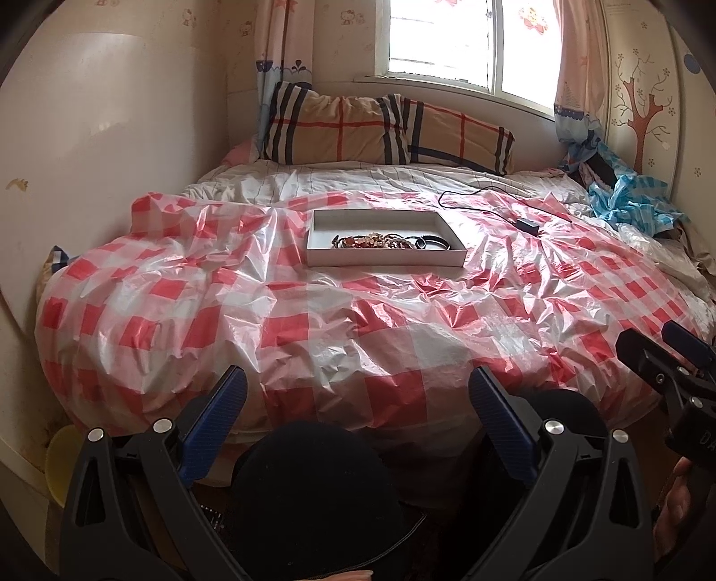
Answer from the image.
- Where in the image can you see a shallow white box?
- (385, 258)
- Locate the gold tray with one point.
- I don't see any gold tray in this image.
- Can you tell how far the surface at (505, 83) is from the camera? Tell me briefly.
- 1076 mm from the camera.
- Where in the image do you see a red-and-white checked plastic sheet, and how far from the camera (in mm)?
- (313, 322), 324 mm
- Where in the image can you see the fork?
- I can't see the fork here.
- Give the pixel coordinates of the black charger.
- (528, 225)
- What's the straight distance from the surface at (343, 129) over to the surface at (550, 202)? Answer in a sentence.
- They're about 875 mm apart.
